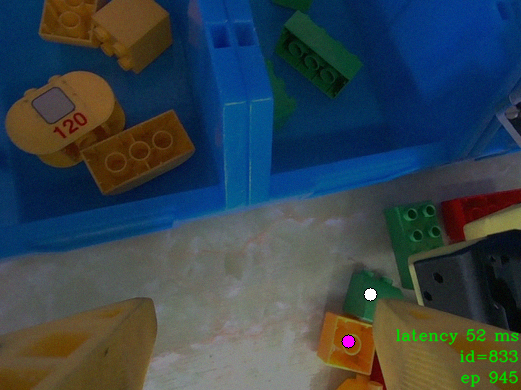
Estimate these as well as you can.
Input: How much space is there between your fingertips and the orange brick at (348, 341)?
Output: 15.2 centimeters away.
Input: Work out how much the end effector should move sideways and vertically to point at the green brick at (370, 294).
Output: Go 7.2 centimeters right and 9.2 centimeters down.
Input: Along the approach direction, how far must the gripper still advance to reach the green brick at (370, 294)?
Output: 8.8 centimeters or so.
